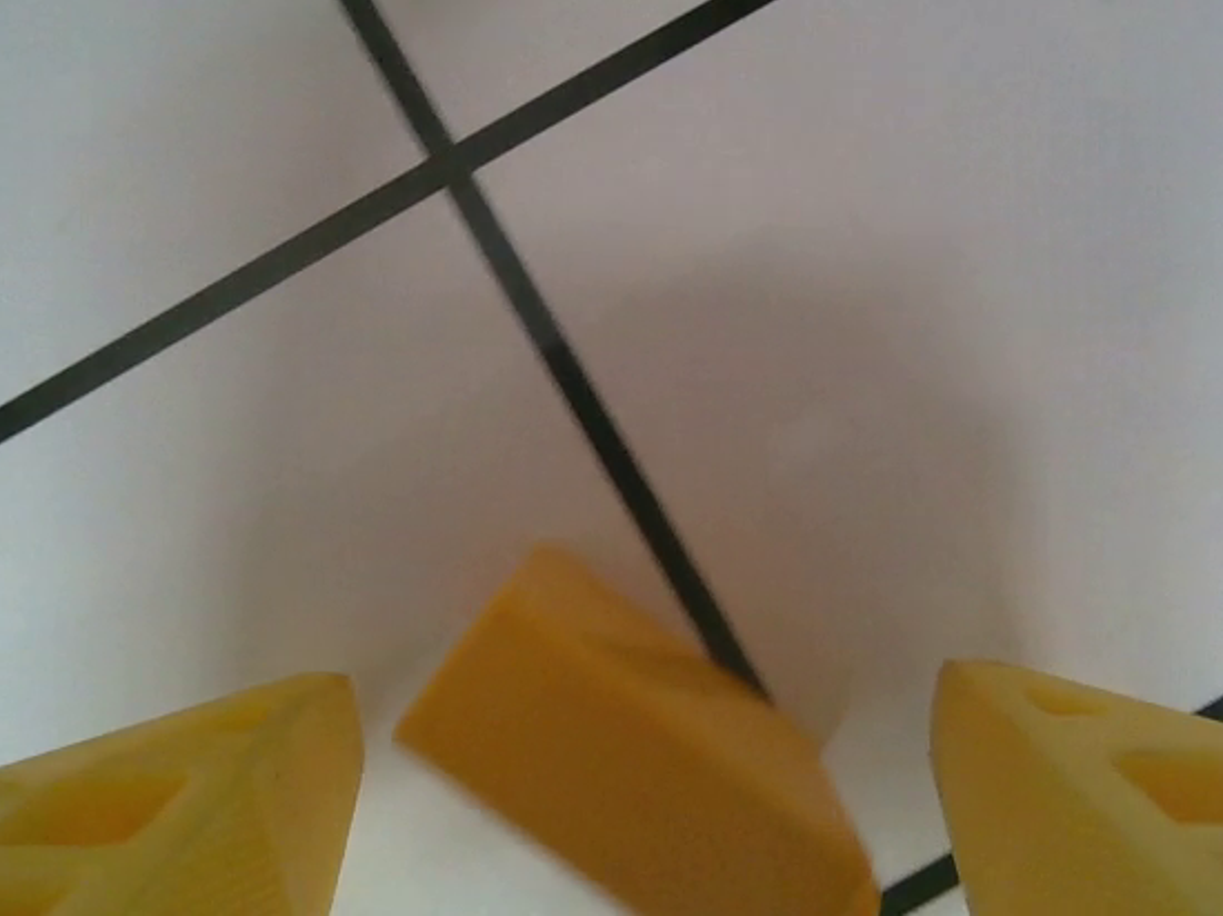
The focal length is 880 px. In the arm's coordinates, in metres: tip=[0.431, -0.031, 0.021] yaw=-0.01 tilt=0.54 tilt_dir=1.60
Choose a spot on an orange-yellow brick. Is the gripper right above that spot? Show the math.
Orange-yellow brick: pixel (628, 750)
Going straight down, the gripper lands at: (641, 716)
Error right in the image ≈ -0.001 m
Error up in the image ≈ 0.004 m
Image right, in the arm's axes = (cos(yaw), sin(yaw)) = (cos(-0.01), sin(-0.01)) = (1.000, -0.010)
Image up, in the arm's axes = (-sin(yaw), cos(yaw)) = (0.010, 1.000)
Move = error right × image right + error up × image up = -0.001 × (1.000, -0.010) + 0.004 × (0.010, 1.000) = (-0.001, 0.004) m
Goal = tip + move = (0.431, -0.031) + (-0.001, 0.004) = (0.430, -0.027) m
Distance to move = √((-0.001)² + 0.004²) = 0.004 m
Lined up (within 0.02 m)? 0.004 < 0.02, so yes
